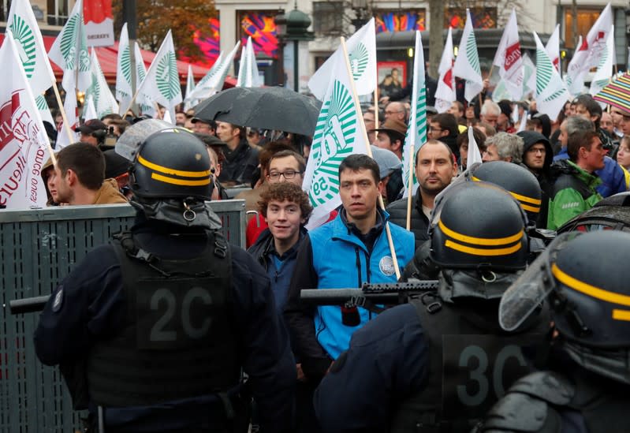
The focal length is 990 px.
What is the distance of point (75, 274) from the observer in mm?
3592

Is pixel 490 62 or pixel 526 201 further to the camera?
pixel 490 62

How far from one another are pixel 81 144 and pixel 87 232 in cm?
81

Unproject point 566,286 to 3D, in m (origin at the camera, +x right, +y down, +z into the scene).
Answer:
(0.60, 0.17, 2.36)

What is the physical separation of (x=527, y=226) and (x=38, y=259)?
2.48 m

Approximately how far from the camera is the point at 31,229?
15.9 feet

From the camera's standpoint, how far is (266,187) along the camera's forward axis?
6.14m

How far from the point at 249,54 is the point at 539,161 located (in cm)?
773

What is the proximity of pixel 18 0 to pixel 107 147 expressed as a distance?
184 cm

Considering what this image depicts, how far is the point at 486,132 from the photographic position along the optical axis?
10.7 meters

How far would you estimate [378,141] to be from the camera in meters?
9.93

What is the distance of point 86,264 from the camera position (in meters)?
3.60

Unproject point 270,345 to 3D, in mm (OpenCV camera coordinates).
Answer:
(-175, 501, 3844)

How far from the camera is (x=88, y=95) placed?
1383cm

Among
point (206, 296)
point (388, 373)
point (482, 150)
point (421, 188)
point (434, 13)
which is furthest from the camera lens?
point (434, 13)

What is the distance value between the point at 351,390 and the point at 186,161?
114 cm

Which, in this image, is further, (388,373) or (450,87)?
(450,87)

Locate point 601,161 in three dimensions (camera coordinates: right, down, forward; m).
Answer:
(2.35, -0.45, 8.09)

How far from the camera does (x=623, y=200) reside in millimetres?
5176

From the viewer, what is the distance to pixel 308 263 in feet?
16.2

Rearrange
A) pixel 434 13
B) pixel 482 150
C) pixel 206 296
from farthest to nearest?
pixel 434 13 → pixel 482 150 → pixel 206 296

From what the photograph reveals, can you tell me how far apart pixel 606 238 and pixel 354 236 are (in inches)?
105

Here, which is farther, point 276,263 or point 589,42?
point 589,42
